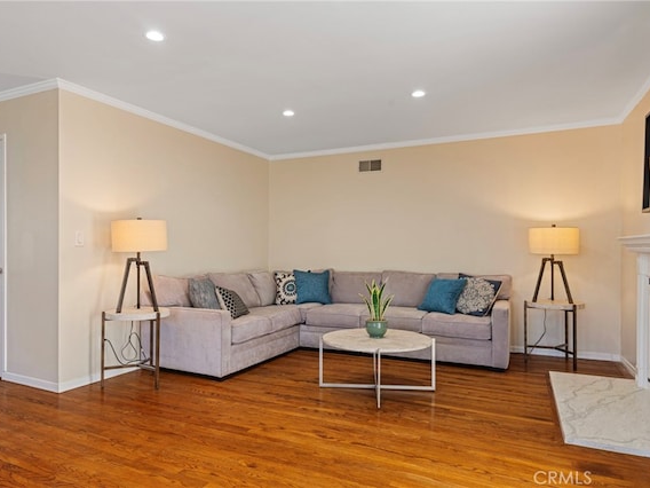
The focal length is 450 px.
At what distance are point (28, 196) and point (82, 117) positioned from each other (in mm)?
810

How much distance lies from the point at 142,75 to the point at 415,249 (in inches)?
143

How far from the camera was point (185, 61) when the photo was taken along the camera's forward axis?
126 inches

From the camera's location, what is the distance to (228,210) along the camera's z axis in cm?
567

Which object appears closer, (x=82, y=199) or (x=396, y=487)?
(x=396, y=487)

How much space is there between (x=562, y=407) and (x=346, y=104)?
3011 millimetres

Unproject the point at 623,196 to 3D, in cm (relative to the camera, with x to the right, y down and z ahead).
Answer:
(304, -49, 469)

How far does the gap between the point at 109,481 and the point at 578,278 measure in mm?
4710

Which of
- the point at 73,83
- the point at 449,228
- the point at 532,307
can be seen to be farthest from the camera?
the point at 449,228

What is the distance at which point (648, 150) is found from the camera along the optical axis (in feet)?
12.0

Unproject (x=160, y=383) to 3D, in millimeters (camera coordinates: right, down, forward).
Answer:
(-1409, 1192, 3819)

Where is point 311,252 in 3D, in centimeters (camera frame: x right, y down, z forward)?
(-19, 12, 626)

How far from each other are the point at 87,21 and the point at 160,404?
2600 millimetres

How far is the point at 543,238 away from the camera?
453 cm

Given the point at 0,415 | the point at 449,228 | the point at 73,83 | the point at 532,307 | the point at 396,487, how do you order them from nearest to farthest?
1. the point at 396,487
2. the point at 0,415
3. the point at 73,83
4. the point at 532,307
5. the point at 449,228

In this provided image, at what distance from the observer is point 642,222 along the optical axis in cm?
393

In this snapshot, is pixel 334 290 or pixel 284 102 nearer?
pixel 284 102

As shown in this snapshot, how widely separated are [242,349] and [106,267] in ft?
4.67

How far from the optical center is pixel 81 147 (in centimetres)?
377

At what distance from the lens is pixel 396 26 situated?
273cm

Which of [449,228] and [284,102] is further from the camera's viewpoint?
[449,228]

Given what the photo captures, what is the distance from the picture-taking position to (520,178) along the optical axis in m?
5.17

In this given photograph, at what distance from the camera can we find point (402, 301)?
5352mm
